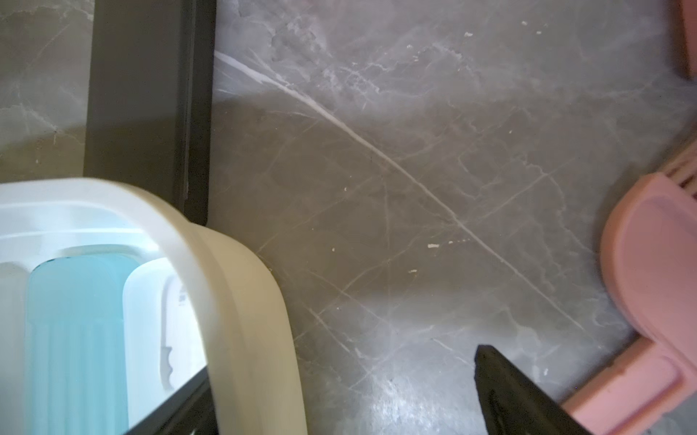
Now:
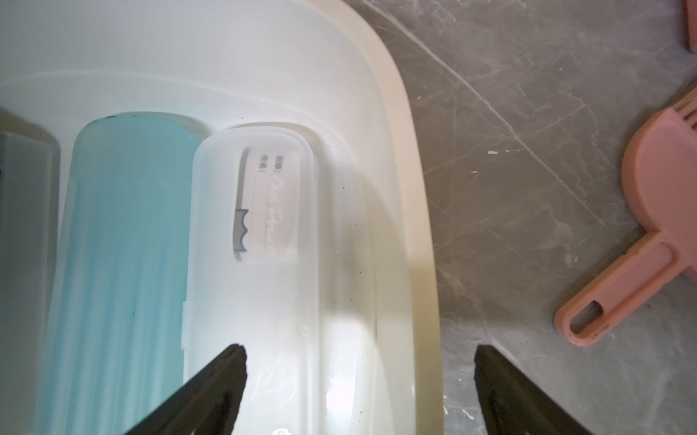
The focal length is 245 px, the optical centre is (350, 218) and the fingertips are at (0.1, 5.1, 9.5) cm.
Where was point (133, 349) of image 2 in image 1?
out of view
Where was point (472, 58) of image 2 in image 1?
[401, 133]
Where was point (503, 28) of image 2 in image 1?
[435, 91]
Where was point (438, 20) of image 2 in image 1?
[359, 93]
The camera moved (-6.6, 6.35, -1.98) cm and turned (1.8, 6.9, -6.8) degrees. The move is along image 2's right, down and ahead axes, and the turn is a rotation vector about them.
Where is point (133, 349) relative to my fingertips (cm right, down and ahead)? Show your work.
In image 1: out of view, so can't triangulate
Depth by eye ~ 14.1 cm
Right of the camera ~ -12.6 cm
Down from the camera ~ 7.1 cm
Offset = (right, down, depth) - fingertips = (-12.6, 7.1, 14.1) - (0.1, 5.1, 9.5) = (-12.7, 2.0, 4.6) cm
Between the fingers? no
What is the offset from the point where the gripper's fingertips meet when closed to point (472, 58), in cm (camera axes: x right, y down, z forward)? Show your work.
In image 1: (401, 133)
Lens distortion: small
With the camera's turn undone = (401, 133) rotated by (-1.8, -6.9, 6.8) degrees = (379, 148)
Disparity in x = 379 - 472 = -93 px
Pixels from centre = 379 - 350 = 29 px
Depth = (focal length * move right - pixels from centre * move ahead) / disparity = (245 * (-6.6) - 29 * (-1.98)) / (-93) = (-1617 - (-57.42)) / (-93) = -1559.58 / (-93) = 16.8 cm
Right of the camera ~ 8.3 cm
Down from the camera ~ -10.3 cm
Offset = (right, down, depth) - fingertips = (8.3, -10.3, 16.8) - (0.1, 5.1, 9.5) = (8.2, -15.4, 7.3) cm
Between the fingers? no
